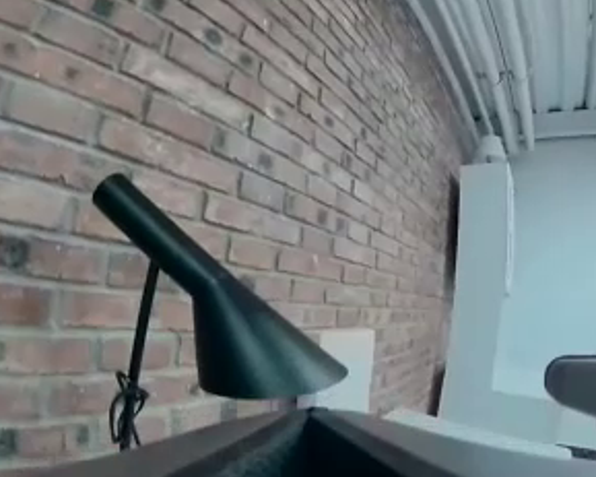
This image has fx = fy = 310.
**Question:** How much deeper does the spot at pixel (535,358) sit in the image than the spot at pixel (419,325)?
A) 8.5 inches
B) 27.2 inches
C) 15.2 inches
**Answer:** B) 27.2 inches

**Question:** What depth would a depth sensor at the camera report for the spot at pixel (50,271)?
A) 23.5 inches
B) 12.4 inches
C) 6.5 inches
**Answer:** B) 12.4 inches

**Question:** what's the gap in depth from the spot at pixel (71,281) to the spot at pixel (421,182)
A) 36.0 inches
B) 92.2 inches
C) 57.6 inches
**Answer:** A) 36.0 inches

**Question:** dist the spot at pixel (27,139) to the spot at pixel (421,182)?
A) 149.6 inches
B) 86.4 inches
C) 49.9 inches
D) 28.8 inches
**Answer:** C) 49.9 inches

**Question:** Can you tell how far the spot at pixel (27,139) is from the camera?
A) 11.5 inches
B) 23.6 inches
C) 48.6 inches
D) 5.6 inches
**Answer:** A) 11.5 inches

